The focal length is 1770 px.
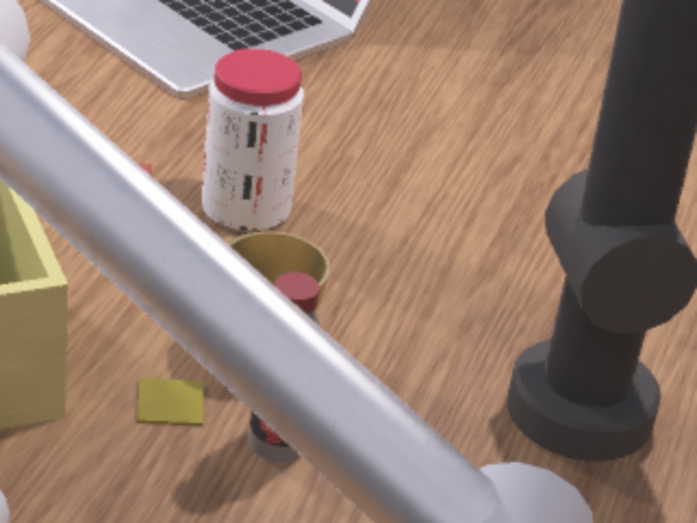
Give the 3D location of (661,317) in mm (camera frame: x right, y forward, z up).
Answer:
(210, 1224, -38)

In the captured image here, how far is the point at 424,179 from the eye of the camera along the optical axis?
61.64 inches

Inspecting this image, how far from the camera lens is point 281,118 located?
1408 millimetres

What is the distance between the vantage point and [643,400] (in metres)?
1.294

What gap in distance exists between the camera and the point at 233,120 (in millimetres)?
1406

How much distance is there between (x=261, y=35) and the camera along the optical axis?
5.639 ft

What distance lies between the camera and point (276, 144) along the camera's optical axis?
4.664ft

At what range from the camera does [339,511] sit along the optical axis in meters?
1.216

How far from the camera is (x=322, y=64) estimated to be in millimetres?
1712

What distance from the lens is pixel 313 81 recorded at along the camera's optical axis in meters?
1.684
